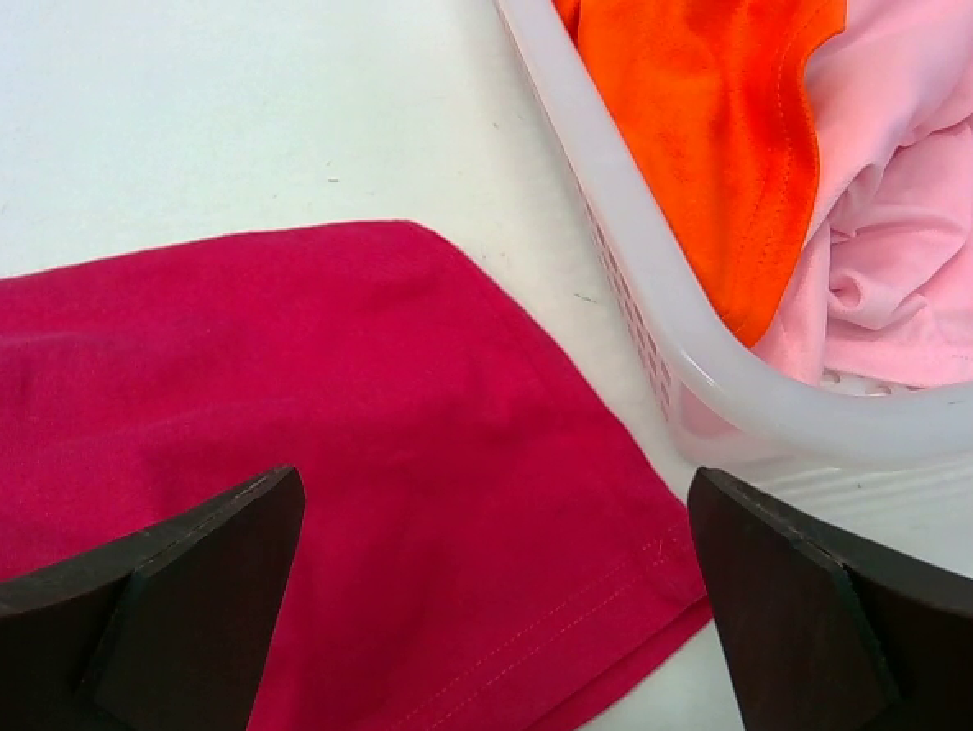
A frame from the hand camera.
With respect to the white basket at (x=734, y=411), the fingertips show up on the left side of the frame.
Along the camera's depth axis, the white basket at (x=734, y=411) relative to the orange t-shirt at (x=701, y=78) is closer.
Direction to move the gripper sideways, away from the orange t-shirt at (x=701, y=78): left.
The way the orange t-shirt at (x=701, y=78) must go, vertically in the frame, to land at the white basket at (x=734, y=411) is down.
